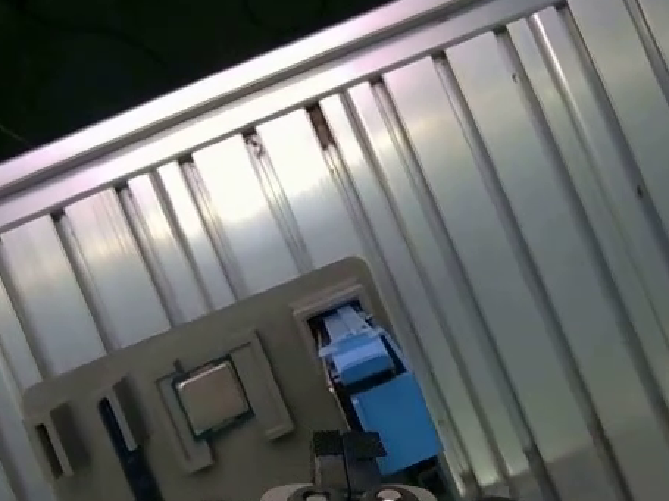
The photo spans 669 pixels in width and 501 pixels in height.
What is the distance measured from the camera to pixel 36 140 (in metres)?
1.127

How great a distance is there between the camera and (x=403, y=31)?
347 mm

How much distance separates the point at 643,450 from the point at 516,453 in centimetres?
7.5

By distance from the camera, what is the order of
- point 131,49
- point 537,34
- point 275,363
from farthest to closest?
point 131,49 > point 537,34 > point 275,363

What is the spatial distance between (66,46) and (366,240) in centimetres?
104.1

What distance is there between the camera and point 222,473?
1.058 ft

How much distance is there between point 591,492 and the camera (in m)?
0.348

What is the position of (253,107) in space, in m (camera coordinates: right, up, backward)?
(-0.047, 0.083, -0.334)

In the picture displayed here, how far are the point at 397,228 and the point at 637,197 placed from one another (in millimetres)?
144

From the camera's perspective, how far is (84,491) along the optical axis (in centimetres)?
31.9

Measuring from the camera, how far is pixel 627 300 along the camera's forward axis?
0.350 metres

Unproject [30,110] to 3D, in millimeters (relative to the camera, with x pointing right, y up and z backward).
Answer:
(-609, 280, -1125)

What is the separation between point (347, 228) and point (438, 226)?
5.4 centimetres

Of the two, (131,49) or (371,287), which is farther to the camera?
(131,49)

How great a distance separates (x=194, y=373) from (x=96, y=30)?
1040mm

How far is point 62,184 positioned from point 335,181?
158 millimetres

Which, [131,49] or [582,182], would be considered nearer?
[582,182]

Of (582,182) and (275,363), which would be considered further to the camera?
(582,182)

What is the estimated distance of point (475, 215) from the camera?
34.5 cm

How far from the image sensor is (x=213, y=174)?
0.334m

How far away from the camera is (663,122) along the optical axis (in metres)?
0.351

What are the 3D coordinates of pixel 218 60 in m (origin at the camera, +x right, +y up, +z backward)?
(-0.233, 0.380, -1.147)

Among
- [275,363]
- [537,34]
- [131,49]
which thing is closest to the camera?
[275,363]
